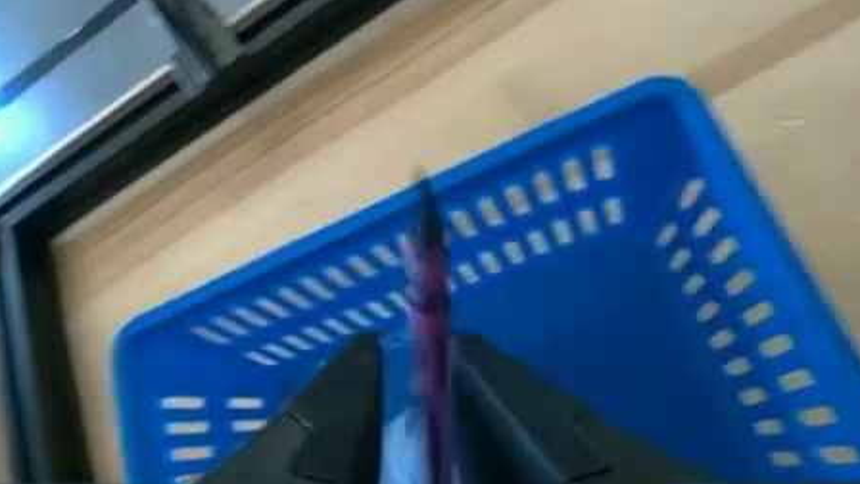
Prompt: Looking at this photo, what's the depth of the blue basket near (647, 250)?
Response: 16.5 centimeters

Prompt: am I lined up on the blue basket near (647, 250) to within 3 centimeters
Answer yes or no.
Response: no

